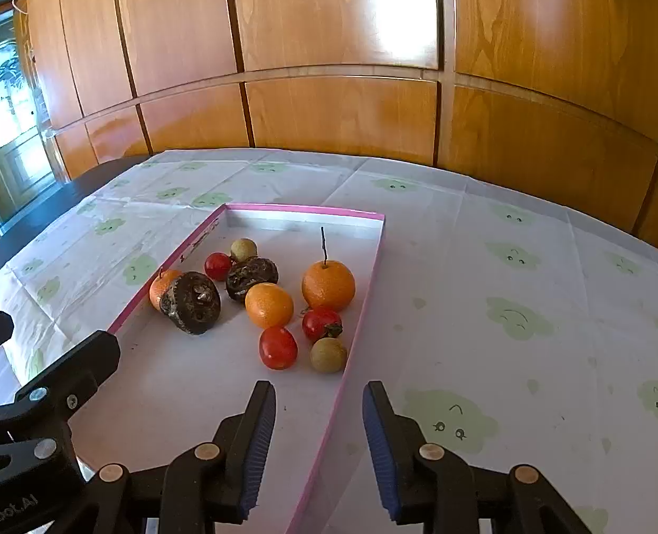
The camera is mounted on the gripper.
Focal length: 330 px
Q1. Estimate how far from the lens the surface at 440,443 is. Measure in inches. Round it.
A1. 7 inches

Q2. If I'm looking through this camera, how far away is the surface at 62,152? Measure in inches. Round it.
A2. 40 inches

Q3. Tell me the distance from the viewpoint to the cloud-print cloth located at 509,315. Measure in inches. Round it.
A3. 10 inches

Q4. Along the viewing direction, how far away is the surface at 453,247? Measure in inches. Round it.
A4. 13 inches

